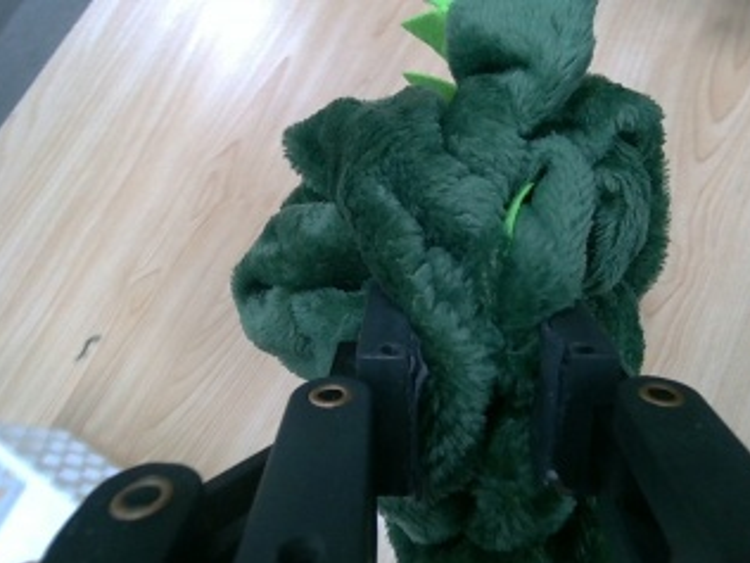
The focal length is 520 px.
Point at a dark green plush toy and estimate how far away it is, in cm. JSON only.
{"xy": [478, 195], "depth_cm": 7.6}
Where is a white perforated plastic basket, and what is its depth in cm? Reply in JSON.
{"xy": [10, 502], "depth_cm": 28.8}
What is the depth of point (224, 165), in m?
0.340
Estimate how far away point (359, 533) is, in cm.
4.9
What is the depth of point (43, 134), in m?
0.374
